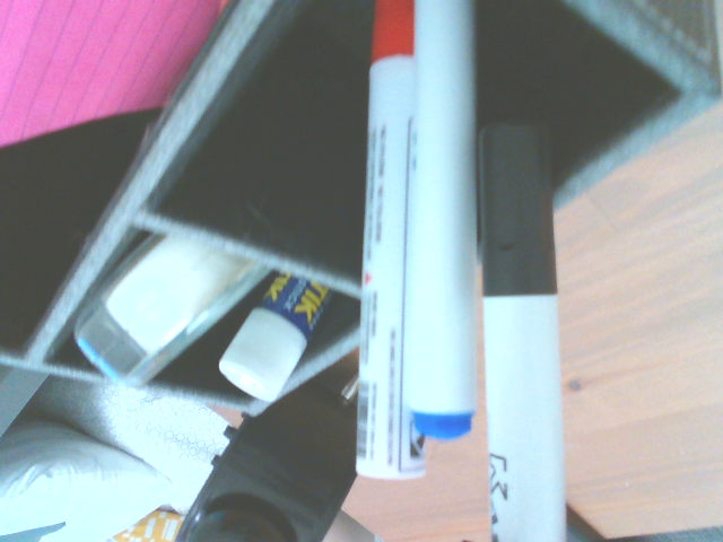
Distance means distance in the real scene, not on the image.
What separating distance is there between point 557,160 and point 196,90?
0.070 meters

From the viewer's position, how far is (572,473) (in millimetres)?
333

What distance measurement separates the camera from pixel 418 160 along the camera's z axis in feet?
0.470

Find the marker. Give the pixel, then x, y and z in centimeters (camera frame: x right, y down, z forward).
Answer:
[522,339], at (2.9, 1.3, 12.3)

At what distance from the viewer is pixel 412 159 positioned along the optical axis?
0.480 ft

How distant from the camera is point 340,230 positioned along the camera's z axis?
0.164 meters

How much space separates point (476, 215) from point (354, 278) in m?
0.034

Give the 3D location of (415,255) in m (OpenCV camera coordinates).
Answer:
(0.011, -0.002, 0.141)

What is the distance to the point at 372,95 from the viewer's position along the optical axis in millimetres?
159

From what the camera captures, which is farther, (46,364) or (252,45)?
(46,364)

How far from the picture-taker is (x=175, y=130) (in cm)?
11.8

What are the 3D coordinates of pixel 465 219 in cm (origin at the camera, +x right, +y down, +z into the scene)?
(2.1, -0.9, 14.0)

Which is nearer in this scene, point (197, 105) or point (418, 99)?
point (197, 105)

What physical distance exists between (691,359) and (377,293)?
0.167 m

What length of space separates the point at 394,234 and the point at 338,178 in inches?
1.27

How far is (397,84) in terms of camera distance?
15.4cm

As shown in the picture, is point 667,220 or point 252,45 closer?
point 252,45

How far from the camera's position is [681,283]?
23.5 cm
